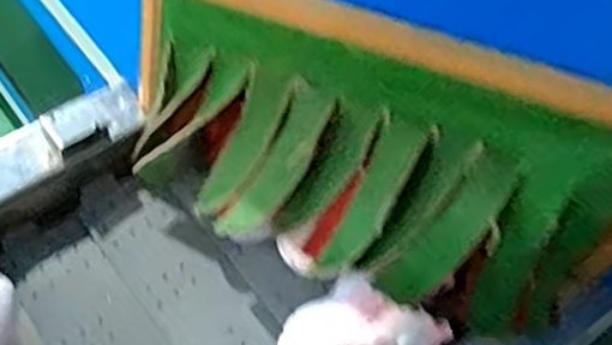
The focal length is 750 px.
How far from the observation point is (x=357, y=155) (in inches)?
33.22

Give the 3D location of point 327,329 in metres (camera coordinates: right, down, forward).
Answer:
(0.020, 0.166, 0.809)

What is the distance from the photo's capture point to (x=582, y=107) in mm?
791

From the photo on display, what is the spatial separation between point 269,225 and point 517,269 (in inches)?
10.90

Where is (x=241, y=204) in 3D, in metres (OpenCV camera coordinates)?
(-0.075, 0.038, 0.875)

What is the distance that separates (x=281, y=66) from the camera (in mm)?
830

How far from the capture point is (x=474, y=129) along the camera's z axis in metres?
0.820

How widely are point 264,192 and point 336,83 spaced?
14.6cm

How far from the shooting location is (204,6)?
801mm

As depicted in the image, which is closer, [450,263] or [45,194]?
[450,263]

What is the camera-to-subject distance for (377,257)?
853mm

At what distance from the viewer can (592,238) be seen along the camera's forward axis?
2.805 ft

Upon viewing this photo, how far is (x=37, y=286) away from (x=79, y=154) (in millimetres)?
178

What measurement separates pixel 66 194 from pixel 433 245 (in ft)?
1.495

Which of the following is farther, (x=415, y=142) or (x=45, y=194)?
(x=45, y=194)

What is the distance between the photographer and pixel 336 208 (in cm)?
87.8

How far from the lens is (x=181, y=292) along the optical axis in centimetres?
92.3

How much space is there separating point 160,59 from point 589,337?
0.576 meters

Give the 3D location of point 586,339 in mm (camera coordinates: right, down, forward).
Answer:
(303, 186, 903)

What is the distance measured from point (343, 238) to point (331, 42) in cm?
21.8

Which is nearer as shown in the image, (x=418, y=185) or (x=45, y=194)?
(x=418, y=185)
